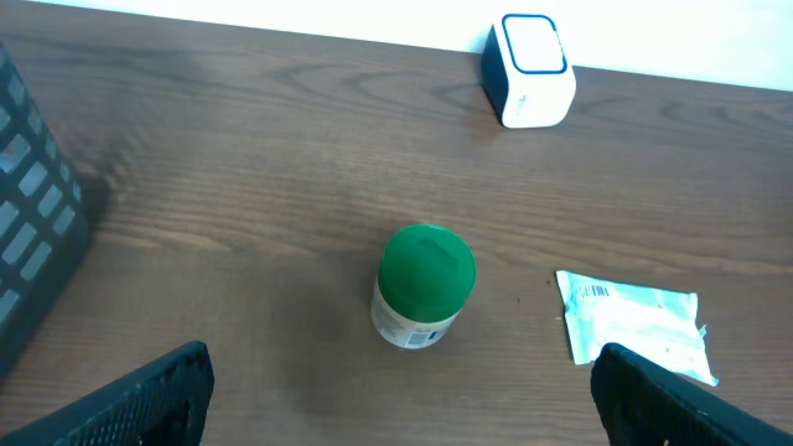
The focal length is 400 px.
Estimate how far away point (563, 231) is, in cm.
41.6
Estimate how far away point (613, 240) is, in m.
0.42
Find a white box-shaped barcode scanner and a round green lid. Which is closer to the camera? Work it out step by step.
White box-shaped barcode scanner: at (527, 69), depth ≈ 45.9 cm
Round green lid: at (428, 266), depth ≈ 27.0 cm
Compare the depths: 27.0 < 45.9
Closer to the camera: round green lid
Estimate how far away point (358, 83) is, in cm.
50.5
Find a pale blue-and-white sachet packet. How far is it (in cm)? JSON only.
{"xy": [637, 316], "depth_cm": 34.4}
